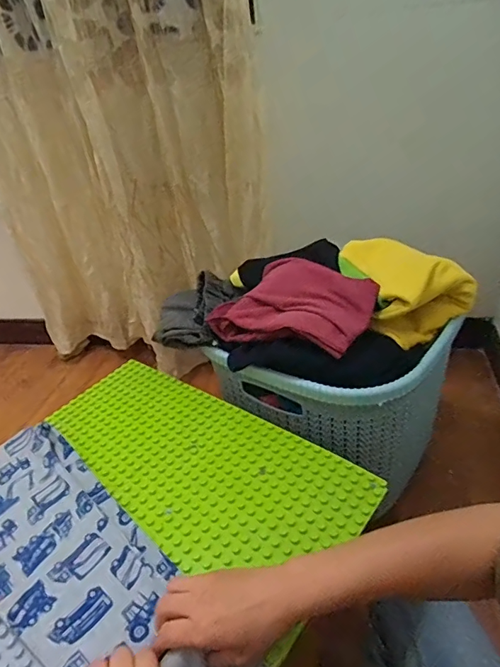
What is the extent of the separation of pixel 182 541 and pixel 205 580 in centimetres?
11.2

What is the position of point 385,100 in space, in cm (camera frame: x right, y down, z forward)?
(15.0, -25.9, 51.6)

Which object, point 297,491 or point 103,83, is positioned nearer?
point 297,491

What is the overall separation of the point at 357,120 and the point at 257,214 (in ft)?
1.344

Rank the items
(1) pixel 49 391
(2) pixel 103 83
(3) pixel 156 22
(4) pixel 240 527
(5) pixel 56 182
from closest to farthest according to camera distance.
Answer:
(4) pixel 240 527, (3) pixel 156 22, (2) pixel 103 83, (5) pixel 56 182, (1) pixel 49 391

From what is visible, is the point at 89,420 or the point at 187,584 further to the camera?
the point at 89,420

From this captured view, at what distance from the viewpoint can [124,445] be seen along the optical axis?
68.4cm

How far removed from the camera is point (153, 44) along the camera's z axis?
0.899m

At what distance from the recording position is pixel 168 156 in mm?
1017

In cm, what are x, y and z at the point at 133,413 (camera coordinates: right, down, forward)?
(-18.6, 12.7, 74.2)

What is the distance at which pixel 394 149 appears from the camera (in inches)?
21.31

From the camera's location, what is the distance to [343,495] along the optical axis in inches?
22.68

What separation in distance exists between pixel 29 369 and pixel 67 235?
447mm

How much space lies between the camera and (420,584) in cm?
40.3

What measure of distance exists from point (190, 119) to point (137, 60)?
158mm

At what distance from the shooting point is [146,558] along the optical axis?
519 millimetres

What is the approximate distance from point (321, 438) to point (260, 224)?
1.639ft

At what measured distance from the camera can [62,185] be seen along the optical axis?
1.166 metres

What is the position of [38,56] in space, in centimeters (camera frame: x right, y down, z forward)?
(-46.1, -60.5, 101.5)

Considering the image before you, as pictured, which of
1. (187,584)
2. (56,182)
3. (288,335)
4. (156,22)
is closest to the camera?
(187,584)

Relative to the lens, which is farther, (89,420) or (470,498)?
(470,498)

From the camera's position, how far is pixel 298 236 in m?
0.979

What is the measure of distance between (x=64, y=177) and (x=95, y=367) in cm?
52.5
